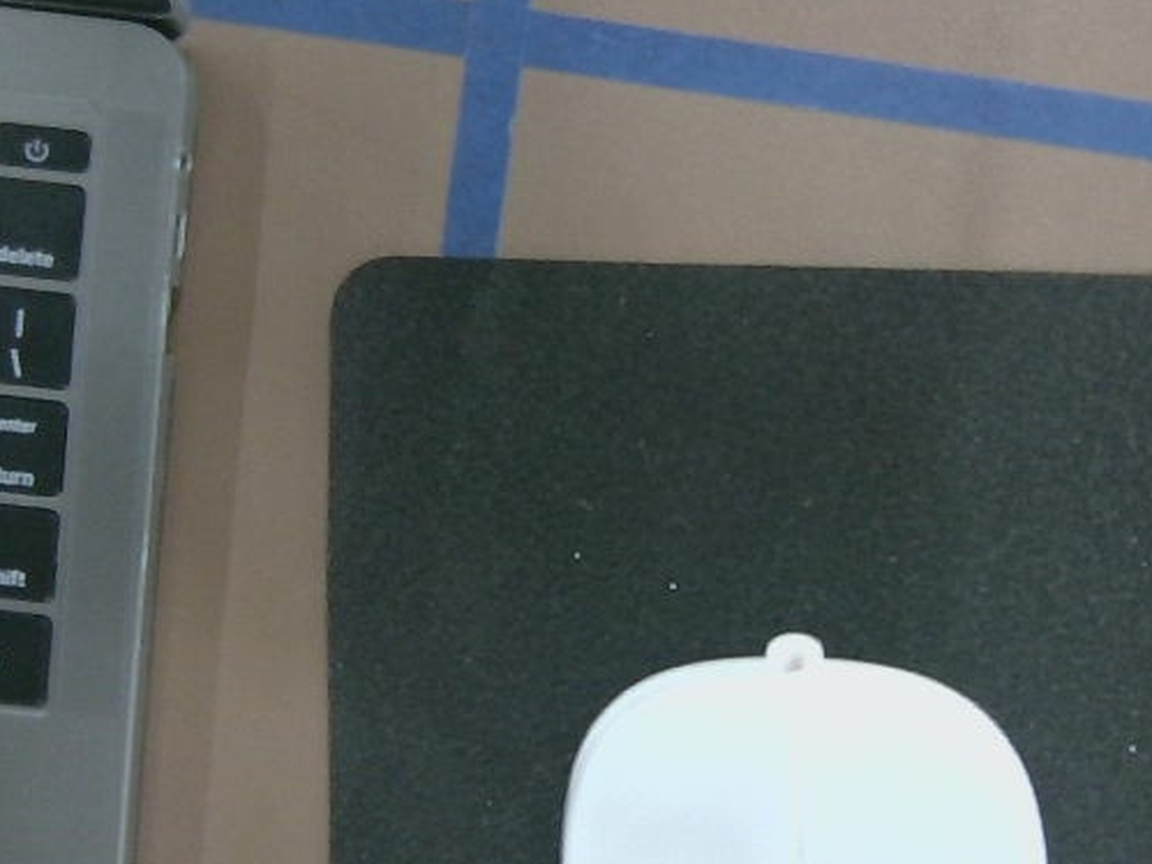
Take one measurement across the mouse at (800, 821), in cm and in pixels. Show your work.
Physical span ≈ 6.3 cm
Endpoints: (562, 821), (1042, 821)
Span in the image = 1042 - 562 = 480 px
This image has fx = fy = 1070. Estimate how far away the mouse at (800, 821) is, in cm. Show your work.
Depth = focal length · physical span / span in the image = 1070 · 6.3 / 480 = 14.0 cm
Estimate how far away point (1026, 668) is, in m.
0.197
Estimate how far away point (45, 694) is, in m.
0.188
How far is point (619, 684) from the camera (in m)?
0.197
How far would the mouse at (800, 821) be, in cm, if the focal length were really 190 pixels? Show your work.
Depth = focal length · physical span / span in the image = 190 · 6.3 / 480 = 2.5 cm
